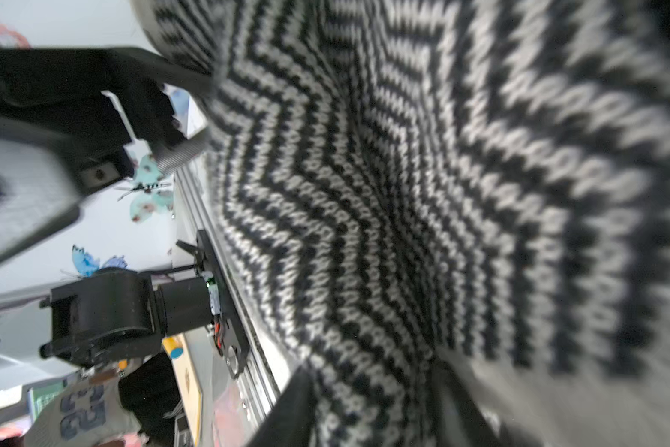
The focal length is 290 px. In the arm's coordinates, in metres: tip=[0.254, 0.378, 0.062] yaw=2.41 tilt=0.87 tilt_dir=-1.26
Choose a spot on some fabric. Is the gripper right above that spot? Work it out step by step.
Fabric: pixel (566, 71)
Going straight down, the gripper lands at: (366, 381)
Error right in the picture ≈ 0.052 m
Error up in the picture ≈ 0.078 m
Picture right, in the arm's axes = (cos(yaw), sin(yaw)) = (cos(2.41), sin(2.41)) = (-0.744, 0.668)
Picture up, in the arm's axes = (-sin(yaw), cos(yaw)) = (-0.668, -0.744)
Move = error right * picture right + error up * picture up = 0.052 * (-0.744, 0.668) + 0.078 * (-0.668, -0.744) = (-0.091, -0.023) m
New position = tip + move = (0.254, 0.378) + (-0.091, -0.023) = (0.163, 0.355) m
Length of the move = sqrt((-0.091)^2 + (-0.023)^2) = 0.094 m
Lined up (within 0.02 m)? 0.094 >= 0.02, so no
